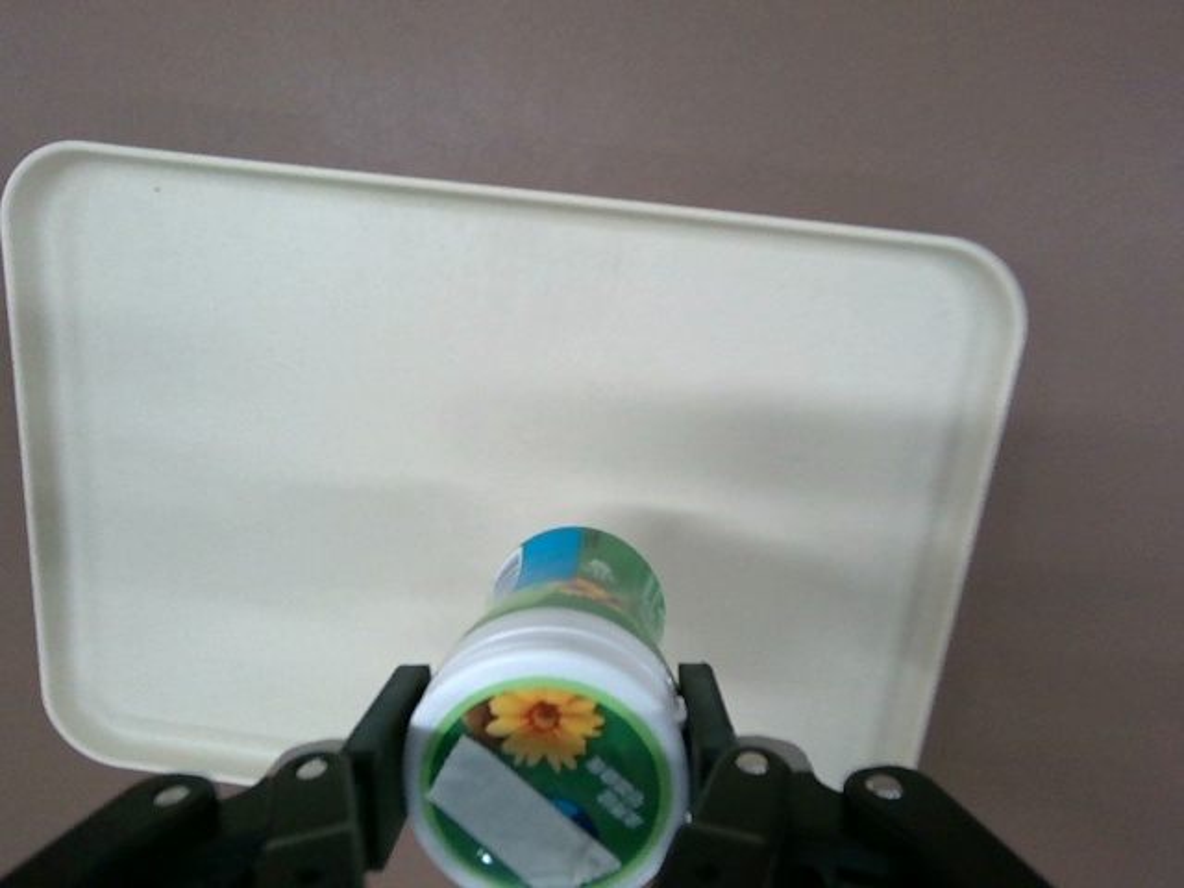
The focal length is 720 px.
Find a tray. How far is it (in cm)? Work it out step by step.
Location: (309, 389)
Edges: (21, 447), (970, 550)
Size in pixels = √((970 − 21)² + (550 − 447)²) = 955 px
Real size ≈ 38.8 cm
Depth = focal length × real size ÷ size in pixels = 720 × 38.8 ÷ 955 = 29.3 cm
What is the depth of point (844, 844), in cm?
9.5
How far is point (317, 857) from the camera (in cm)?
8.0
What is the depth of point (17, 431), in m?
0.300
